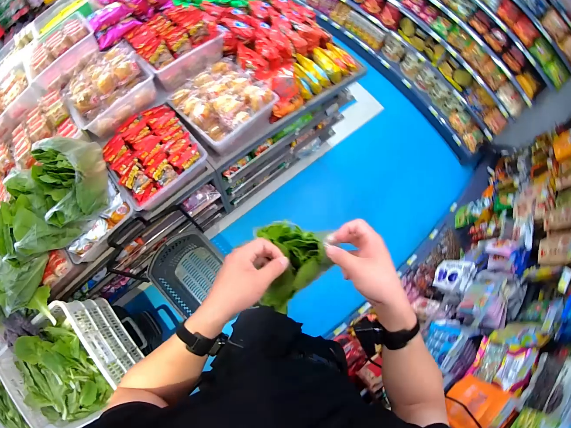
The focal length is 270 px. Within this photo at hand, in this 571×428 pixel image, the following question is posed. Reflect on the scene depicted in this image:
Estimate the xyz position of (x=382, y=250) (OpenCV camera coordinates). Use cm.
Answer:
(14.6, 5.2, 37.9)

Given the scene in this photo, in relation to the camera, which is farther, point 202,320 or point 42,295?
point 42,295

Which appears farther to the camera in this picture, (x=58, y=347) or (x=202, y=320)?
(x=58, y=347)

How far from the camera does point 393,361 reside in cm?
35.6

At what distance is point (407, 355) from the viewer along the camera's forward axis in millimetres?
349

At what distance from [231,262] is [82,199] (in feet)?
1.711

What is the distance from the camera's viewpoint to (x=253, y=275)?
381 mm

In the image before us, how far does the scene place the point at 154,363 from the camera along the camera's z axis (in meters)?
0.344

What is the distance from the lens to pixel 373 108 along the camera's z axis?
1.987 metres

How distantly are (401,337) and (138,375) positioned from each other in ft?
1.394

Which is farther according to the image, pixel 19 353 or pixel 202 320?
pixel 19 353

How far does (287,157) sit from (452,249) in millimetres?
1275

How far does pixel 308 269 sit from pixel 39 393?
1.146m

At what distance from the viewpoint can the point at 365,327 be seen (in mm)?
387

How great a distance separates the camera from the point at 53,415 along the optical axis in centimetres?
51.9

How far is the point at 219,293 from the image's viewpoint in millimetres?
375

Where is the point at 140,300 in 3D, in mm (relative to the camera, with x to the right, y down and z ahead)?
(-945, 579, 1526)

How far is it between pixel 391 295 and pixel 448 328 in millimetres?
874

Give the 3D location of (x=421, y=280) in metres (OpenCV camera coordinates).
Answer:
(0.841, 0.387, 1.439)

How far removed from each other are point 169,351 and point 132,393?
9.5cm

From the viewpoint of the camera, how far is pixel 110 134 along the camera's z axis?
0.756 m
